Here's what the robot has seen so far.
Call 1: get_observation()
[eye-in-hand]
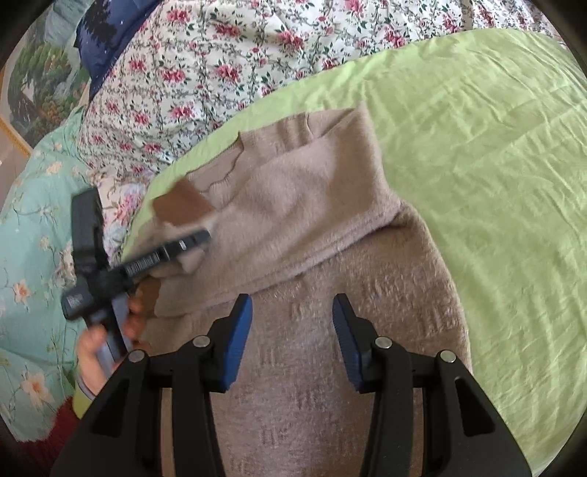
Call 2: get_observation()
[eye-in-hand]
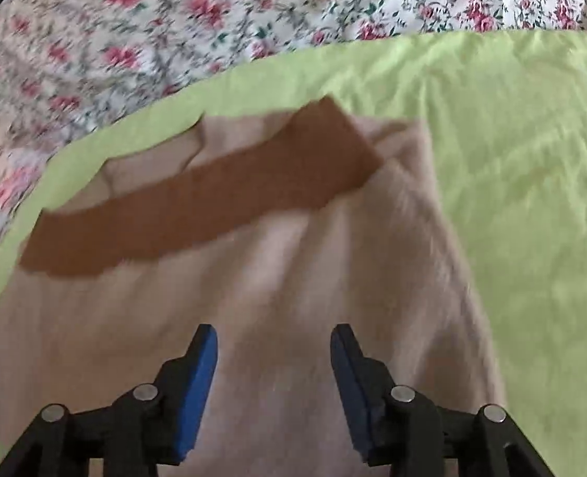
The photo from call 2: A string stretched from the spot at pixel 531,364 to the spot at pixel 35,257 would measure 45.6 centimetres.
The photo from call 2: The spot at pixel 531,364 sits 11.0 centimetres from the camera.
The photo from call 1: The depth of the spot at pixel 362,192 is 18.5 centimetres.
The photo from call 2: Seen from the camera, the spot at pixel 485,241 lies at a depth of 16.1 centimetres.
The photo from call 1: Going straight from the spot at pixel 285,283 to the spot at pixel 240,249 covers 7.7 centimetres.
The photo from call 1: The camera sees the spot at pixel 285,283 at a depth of 19.4 centimetres.
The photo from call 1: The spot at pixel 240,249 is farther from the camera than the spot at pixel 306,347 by 8.9 centimetres.
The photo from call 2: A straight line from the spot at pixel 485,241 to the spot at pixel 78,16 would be 51.9 centimetres long.
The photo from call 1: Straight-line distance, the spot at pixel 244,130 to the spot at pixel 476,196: 37.4 centimetres.
